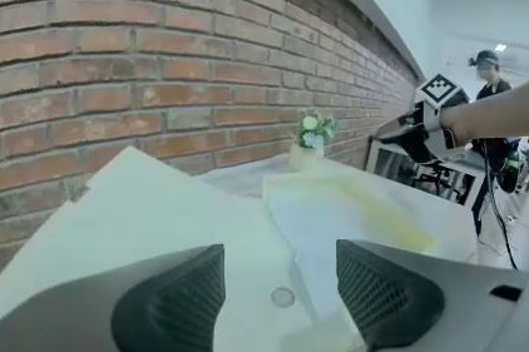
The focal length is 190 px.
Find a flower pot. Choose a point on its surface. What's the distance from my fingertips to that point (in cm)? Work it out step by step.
Where the fingertips would meet: at (289, 242), depth: about 11.0 cm
Flower pot: at (303, 158), depth: about 55.8 cm
Forward = object depth - fingertip depth = 55.8 - 11.0 = 44.8 cm
Right of the fingertips: about 7.2 cm
Down from the fingertips: about -4.5 cm
Distance = sqrt(forward^2 + right^2 + down^2) = sqrt(44.8^2 + 7.2^2 + (-4.5)^2) = 45.6 cm
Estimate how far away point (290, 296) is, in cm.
19.8
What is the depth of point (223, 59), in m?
0.451
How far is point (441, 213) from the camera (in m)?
0.385
